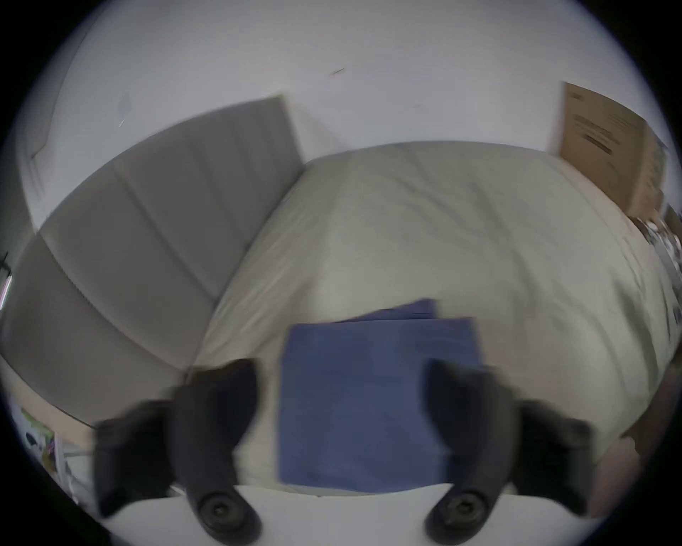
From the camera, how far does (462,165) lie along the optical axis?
50.9 cm

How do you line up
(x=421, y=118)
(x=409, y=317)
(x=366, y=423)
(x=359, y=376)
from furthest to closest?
(x=421, y=118)
(x=409, y=317)
(x=359, y=376)
(x=366, y=423)

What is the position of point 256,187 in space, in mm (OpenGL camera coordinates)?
(-239, 245, -509)

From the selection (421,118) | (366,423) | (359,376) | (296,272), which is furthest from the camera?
(421,118)

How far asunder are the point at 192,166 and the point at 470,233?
1.789 feet

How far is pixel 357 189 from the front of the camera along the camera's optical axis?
517mm

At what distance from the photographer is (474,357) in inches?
7.45

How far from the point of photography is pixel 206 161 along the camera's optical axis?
1.049ft

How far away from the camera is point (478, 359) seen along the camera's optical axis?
7.36 inches

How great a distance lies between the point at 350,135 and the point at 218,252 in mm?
809

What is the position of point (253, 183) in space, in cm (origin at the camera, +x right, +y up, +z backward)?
(-24.5, 25.0, -49.2)

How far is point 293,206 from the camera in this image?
1.776ft

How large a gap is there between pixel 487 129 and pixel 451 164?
52.6cm

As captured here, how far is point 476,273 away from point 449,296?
6.4cm

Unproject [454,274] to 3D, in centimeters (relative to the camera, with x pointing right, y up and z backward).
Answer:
(17.0, -0.1, -27.5)

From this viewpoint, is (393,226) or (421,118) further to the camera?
(421,118)

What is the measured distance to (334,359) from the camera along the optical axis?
0.230 metres

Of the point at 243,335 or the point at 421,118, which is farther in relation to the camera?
the point at 421,118

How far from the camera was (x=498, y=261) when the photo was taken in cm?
26.6

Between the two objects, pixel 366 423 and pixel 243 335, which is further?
pixel 243 335

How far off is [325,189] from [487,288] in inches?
19.34

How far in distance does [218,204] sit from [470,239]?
1.666 feet

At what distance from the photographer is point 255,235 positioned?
50.0cm
